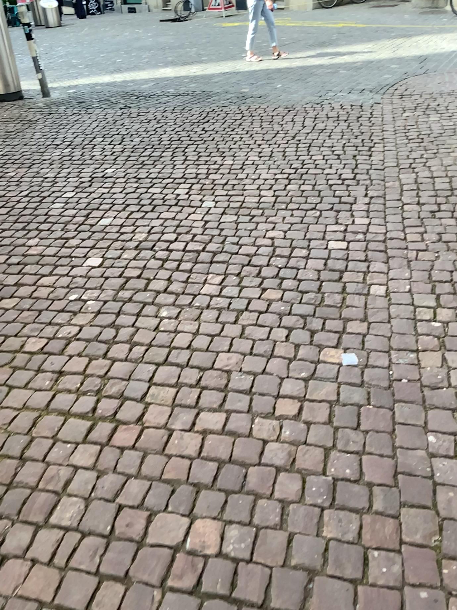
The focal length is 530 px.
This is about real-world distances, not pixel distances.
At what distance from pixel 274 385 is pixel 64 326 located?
1.10m

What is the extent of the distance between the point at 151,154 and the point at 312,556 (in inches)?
155

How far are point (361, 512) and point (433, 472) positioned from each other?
279 millimetres

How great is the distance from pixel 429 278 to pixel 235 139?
289 centimetres

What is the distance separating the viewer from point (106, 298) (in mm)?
2723

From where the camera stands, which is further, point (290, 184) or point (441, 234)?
point (290, 184)

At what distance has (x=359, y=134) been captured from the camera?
4.81 metres

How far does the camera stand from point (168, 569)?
149 cm

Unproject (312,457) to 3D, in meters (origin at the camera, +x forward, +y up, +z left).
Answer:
(1.78, -0.51, -0.28)

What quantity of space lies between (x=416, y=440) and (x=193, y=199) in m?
2.45

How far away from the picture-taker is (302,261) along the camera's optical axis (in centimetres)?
290

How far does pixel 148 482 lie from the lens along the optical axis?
5.75 feet

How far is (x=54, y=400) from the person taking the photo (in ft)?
6.95

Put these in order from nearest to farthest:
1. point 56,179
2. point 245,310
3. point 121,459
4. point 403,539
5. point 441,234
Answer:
point 403,539 < point 121,459 < point 245,310 < point 441,234 < point 56,179

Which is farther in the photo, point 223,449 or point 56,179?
point 56,179

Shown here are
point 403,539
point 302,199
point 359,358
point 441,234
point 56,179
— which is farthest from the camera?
point 56,179

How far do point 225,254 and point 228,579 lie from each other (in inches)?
74.3

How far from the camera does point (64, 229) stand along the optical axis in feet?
11.4

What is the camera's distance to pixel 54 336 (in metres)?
2.49

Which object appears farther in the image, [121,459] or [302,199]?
[302,199]

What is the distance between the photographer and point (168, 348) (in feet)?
7.68

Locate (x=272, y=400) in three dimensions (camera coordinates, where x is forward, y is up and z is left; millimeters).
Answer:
(2026, -364, -168)

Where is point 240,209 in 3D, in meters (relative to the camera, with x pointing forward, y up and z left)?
(3.54, 0.64, -0.08)
